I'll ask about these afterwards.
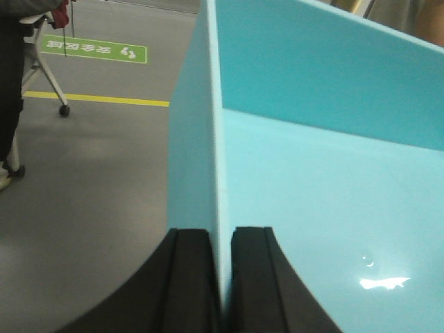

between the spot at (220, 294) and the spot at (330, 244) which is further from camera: The spot at (330, 244)
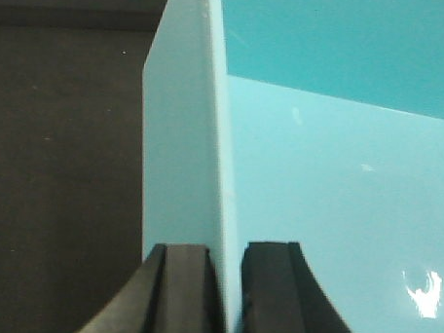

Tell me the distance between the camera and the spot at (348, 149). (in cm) 26.3 centimetres
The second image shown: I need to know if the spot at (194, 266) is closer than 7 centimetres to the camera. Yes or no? No
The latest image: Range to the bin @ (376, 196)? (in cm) 25.9 centimetres
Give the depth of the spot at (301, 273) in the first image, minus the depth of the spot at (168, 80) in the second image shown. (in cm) 4.2 centimetres
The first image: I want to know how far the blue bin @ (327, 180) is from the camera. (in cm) 26.5 centimetres
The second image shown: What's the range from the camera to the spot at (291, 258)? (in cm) 10.3 centimetres
